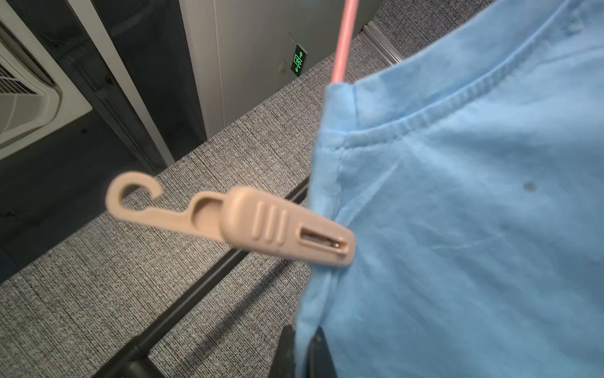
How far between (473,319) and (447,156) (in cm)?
6.2

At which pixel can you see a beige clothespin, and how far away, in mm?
(263, 221), 75 mm

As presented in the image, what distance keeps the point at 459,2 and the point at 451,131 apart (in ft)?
2.375

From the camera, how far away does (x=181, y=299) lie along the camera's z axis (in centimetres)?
25.4

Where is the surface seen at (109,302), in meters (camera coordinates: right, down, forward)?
(-0.348, 0.192, 0.427)

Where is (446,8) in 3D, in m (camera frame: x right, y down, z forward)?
(0.358, -0.420, 0.641)

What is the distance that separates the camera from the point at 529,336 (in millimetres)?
96

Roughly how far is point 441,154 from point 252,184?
502 mm

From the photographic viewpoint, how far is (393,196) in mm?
105

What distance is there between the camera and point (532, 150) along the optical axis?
0.323 ft

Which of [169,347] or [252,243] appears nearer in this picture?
[252,243]

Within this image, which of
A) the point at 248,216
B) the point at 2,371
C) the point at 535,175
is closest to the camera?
the point at 248,216

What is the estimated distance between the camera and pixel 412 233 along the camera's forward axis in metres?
0.104

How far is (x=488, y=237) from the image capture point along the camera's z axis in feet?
0.327

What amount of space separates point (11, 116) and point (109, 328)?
131.9 cm

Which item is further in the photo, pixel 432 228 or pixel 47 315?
pixel 47 315

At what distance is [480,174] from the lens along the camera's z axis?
101 mm

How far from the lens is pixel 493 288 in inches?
3.90
